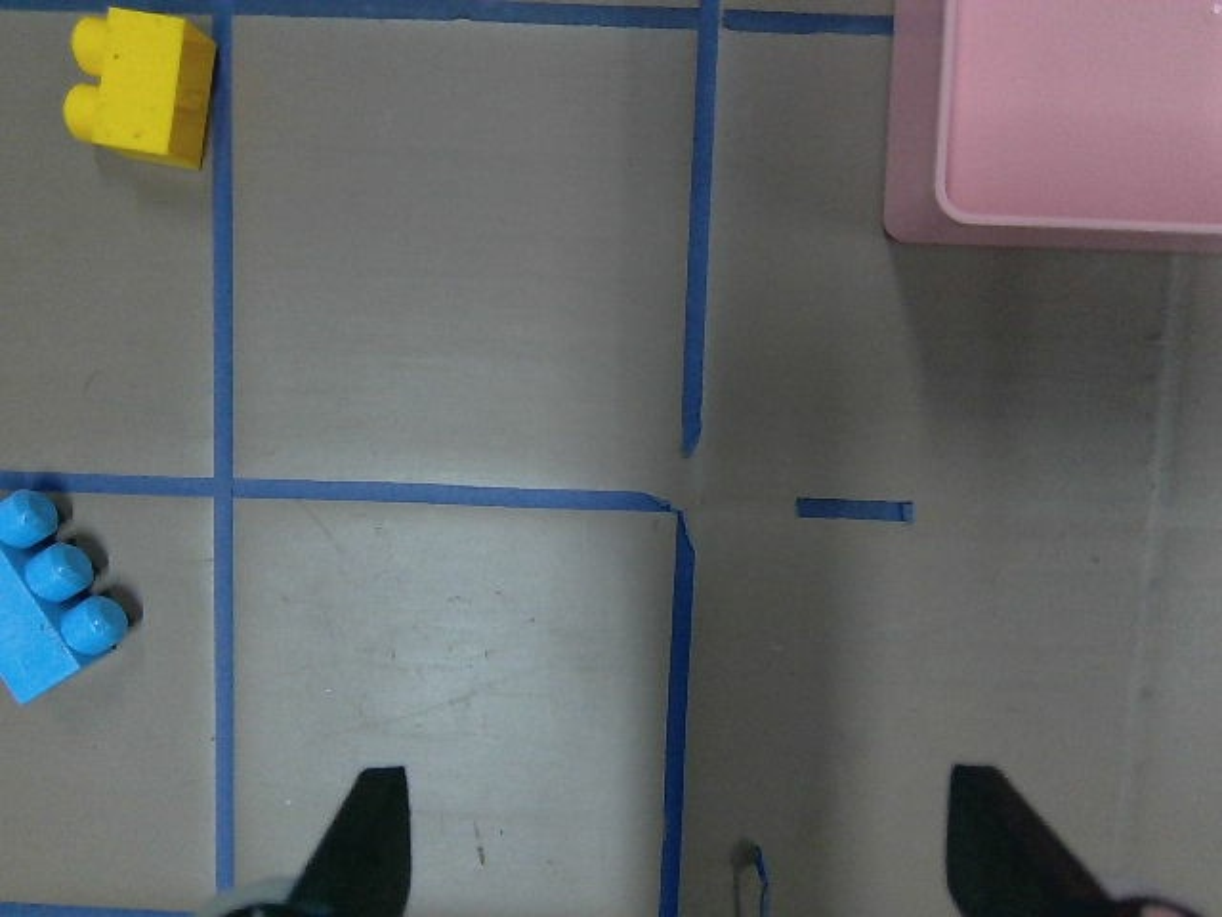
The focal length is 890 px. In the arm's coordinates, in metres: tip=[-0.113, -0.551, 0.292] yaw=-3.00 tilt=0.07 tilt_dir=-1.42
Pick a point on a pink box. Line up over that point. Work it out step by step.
Pink box: pixel (1058, 123)
Spot straight below the gripper: (645, 546)
Offset right in the image ≈ 0.207 m
Offset up in the image ≈ 0.206 m
Image right, in the arm's axes = (cos(yaw), sin(yaw)) = (cos(-3.00), sin(-3.00)) = (-0.990, -0.141)
Image up, in the arm's axes = (-sin(yaw), cos(yaw)) = (0.141, -0.990)
Move = offset right · image right + offset up · image up = 0.207 · (-0.990, -0.141) + 0.206 · (0.141, -0.990) = (-0.176, -0.233) m
New position = tip + move = (-0.113, -0.551) + (-0.176, -0.233) = (-0.289, -0.784) m
Length of the move = √((-0.176)² + (-0.233)²) = 0.292 m
Lined up already (within 0.02 m)? 0.292 ≥ 0.02, so no
